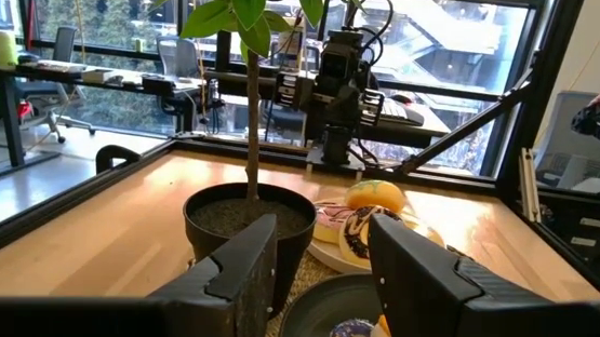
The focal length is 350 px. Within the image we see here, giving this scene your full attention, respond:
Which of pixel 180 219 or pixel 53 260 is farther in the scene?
pixel 180 219

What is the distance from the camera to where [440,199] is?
2.294ft

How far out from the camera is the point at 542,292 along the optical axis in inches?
16.86

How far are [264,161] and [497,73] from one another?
3.072 metres

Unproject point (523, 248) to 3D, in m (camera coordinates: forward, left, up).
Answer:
(0.537, -0.343, -0.123)

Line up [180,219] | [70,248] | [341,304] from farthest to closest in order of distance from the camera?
[180,219]
[70,248]
[341,304]

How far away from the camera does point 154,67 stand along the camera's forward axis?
3433 mm

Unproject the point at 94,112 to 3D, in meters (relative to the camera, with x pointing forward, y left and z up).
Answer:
(3.590, 2.143, 0.581)

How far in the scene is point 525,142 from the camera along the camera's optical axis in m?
0.715

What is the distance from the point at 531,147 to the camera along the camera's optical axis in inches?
28.16

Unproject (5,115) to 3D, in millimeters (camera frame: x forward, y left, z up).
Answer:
(2602, 2243, 408)

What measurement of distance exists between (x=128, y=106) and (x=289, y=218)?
3675 millimetres

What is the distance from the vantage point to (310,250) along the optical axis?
1.398 ft

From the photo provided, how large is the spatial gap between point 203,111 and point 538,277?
7.325 feet

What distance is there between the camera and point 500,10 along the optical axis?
2.948 meters

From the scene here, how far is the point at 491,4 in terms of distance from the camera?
294.4cm

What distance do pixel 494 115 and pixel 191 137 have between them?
66.8cm

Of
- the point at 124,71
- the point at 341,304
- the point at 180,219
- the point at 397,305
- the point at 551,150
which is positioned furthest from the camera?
the point at 124,71

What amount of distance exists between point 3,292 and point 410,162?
0.684m

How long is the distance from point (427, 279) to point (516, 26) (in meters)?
3.645

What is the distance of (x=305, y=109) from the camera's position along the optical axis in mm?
594

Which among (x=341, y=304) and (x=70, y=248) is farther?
(x=70, y=248)

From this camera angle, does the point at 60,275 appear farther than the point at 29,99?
No
